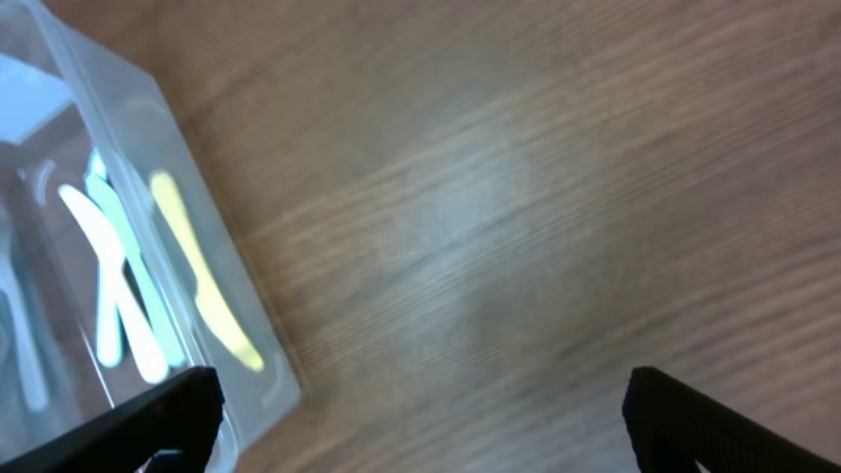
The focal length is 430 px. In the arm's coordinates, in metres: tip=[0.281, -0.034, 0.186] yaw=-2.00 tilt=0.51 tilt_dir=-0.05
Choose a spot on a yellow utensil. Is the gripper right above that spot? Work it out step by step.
Yellow utensil: at (212, 304)
Where the gripper would land: (477, 300)
Offset right in the picture ≈ -0.195 m
Offset up in the picture ≈ -0.007 m
Picture right, in the arm's axes = (cos(yaw), sin(yaw)) = (cos(-2.00), sin(-2.00)) = (-0.416, -0.909)
Picture up, in the arm's axes = (-sin(yaw), cos(yaw)) = (0.909, -0.416)
Move = offset right * picture right + offset up * picture up = -0.195 * (-0.416, -0.909) + (-0.007) * (0.909, -0.416) = (0.075, 0.180) m
Target = tip + move = (0.281, -0.034) + (0.075, 0.180) = (0.356, 0.146) m
Length of the move = sqrt(0.075^2 + 0.180^2) = 0.195 m
Lined up (within 0.02 m)? 0.195 >= 0.02, so no
